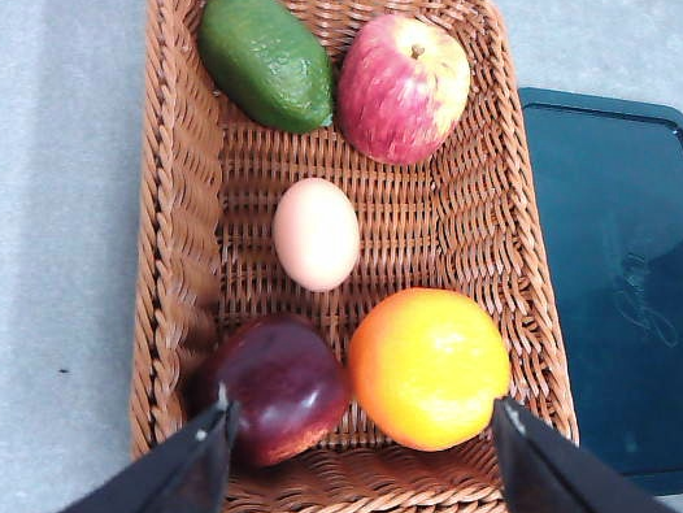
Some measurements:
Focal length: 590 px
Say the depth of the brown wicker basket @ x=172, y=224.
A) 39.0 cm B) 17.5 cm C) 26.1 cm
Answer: C
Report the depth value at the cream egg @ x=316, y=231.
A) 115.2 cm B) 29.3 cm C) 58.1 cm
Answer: B
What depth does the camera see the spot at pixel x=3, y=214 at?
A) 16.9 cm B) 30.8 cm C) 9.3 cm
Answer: B
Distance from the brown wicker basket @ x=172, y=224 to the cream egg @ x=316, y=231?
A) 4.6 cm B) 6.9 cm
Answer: B
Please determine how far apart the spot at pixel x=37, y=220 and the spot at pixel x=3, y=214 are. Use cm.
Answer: 1.6 cm
